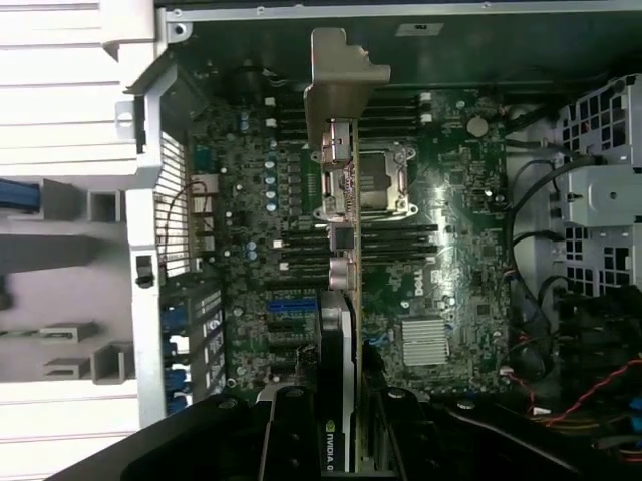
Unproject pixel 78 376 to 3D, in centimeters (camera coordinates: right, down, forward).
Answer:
(-23.4, 12.7, 37.8)

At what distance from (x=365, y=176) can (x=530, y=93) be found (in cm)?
19.2

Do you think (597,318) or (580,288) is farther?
(580,288)

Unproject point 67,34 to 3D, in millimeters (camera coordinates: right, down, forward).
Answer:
(-257, -215, 398)

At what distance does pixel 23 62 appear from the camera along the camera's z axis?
0.399 meters

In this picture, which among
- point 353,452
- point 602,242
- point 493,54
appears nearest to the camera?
point 353,452

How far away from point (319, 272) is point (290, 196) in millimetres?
79

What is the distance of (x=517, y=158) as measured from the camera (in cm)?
40.3

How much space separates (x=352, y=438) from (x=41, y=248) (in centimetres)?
32.4

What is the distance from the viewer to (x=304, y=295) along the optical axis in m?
0.389

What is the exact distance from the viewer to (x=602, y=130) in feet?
1.137

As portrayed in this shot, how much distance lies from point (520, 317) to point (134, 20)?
0.409 metres

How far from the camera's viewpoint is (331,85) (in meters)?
0.122

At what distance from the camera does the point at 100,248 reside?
399 mm

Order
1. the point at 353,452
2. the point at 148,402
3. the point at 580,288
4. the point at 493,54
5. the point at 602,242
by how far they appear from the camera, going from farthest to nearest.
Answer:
1. the point at 580,288
2. the point at 602,242
3. the point at 493,54
4. the point at 148,402
5. the point at 353,452

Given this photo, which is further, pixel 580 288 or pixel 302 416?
pixel 580 288

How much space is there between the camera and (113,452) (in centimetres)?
7.7

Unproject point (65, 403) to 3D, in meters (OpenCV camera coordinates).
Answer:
(-0.264, 0.164, 0.405)

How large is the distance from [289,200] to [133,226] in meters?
0.171

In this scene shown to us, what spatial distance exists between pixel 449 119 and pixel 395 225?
11.9 cm

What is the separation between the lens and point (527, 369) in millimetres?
393

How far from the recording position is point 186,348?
27.8cm

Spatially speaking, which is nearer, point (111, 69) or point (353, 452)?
point (353, 452)
